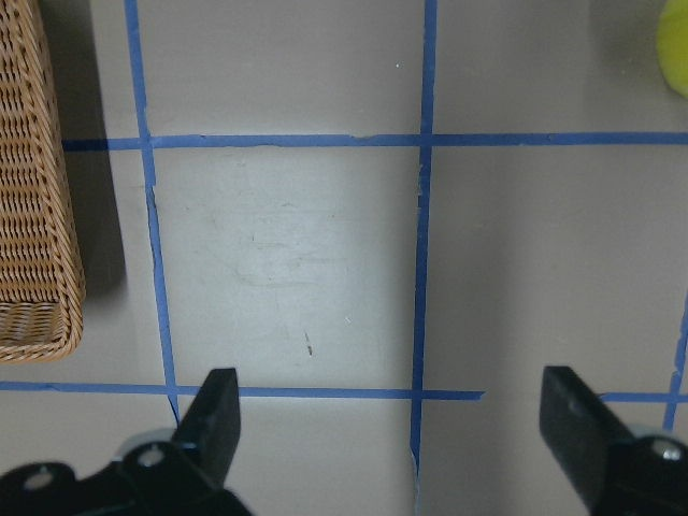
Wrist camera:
Operator: The spot at (x=252, y=280) from the spot at (x=505, y=423), distance?
A: 15 centimeters
B: 8 centimeters
C: 28 centimeters
D: 53 centimeters
Robot: C: 28 centimeters
Operator: The spot at (x=590, y=223) from the spot at (x=289, y=327), distance?
A: 40 centimeters
B: 28 centimeters
Robot: B: 28 centimeters
Operator: The spot at (x=359, y=278) from the spot at (x=102, y=65), distance?
A: 28 centimeters
B: 48 centimeters
Robot: A: 28 centimeters
Operator: Find out if the spot at (x=289, y=327) is farther than 90 centimeters from the camera
A: Yes
B: No
Robot: B: No
Operator: Say the depth of the spot at (x=359, y=278).
A: 45 centimeters
B: 16 centimeters
C: 77 centimeters
D: 27 centimeters
Robot: A: 45 centimeters
